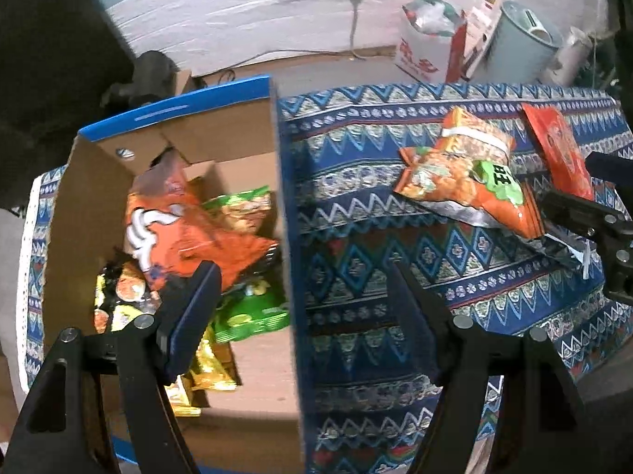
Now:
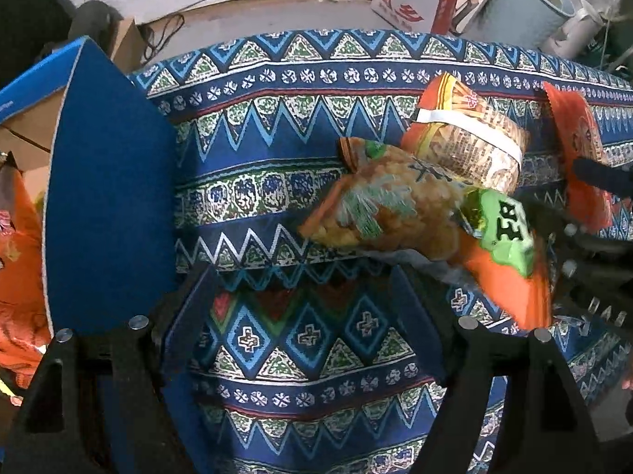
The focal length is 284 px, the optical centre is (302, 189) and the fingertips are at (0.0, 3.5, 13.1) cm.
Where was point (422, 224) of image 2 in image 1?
[454, 180]
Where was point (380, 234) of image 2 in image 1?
[435, 188]
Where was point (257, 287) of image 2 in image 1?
[362, 231]
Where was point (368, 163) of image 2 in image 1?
[419, 157]
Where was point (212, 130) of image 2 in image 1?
[320, 145]
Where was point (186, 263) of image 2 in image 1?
[308, 226]
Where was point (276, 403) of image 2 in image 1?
[376, 313]
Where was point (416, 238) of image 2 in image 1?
[452, 191]
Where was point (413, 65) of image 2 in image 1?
[436, 104]
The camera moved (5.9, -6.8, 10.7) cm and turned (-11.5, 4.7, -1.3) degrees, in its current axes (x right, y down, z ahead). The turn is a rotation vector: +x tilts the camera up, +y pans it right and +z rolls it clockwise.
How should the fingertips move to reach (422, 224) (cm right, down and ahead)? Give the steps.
Same point in image 1: (454, 180)
Lens distortion: large, but it has little effect on this depth
Corrected for the turn = (454, 180) rotated by (11.5, -4.7, 1.3) degrees = (429, 126)
Shift in y = 126 − 224 = -98 px
Pixels from centre = 126 − 189 = -63 px
Depth = (focal length × move down − pixels from centre × move ahead) / shift = (284 × (-6.8) − (-63) × 10.7) / (-98) = (-1931.2 − (-674.1)) / (-98) = -1257.1 / (-98) = 12.8 cm
Right of the camera ≈ 5.8 cm
Down from the camera ≈ 1.7 cm
Offset = (right, down, depth) − fingertips = (5.8, 1.7, 12.8) − (0.0, 3.5, 13.1) = (5.8, -1.8, -0.3) cm
If I closed now, would that point be between the fingertips? no
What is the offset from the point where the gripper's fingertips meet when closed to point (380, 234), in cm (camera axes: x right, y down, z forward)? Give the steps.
Same point in image 1: (435, 188)
Lens distortion: small
Corrected for the turn = (435, 188) rotated by (11.5, -4.7, 1.3) degrees = (410, 134)
Shift in y = 134 − 234 = -100 px
Pixels from centre = 134 − 189 = -55 px
Depth = (focal length × move down − pixels from centre × move ahead) / shift = (284 × (-6.8) − (-55) × 10.7) / (-100) = (-1931.2 − (-588.5)) / (-100) = -1342.7 / (-100) = 13.4 cm
Right of the camera ≈ 3.9 cm
Down from the camera ≈ 2.2 cm
Offset = (right, down, depth) − fingertips = (3.9, 2.2, 13.4) − (0.0, 3.5, 13.1) = (3.9, -1.3, 0.3) cm
If I closed now, would that point be between the fingertips? maybe
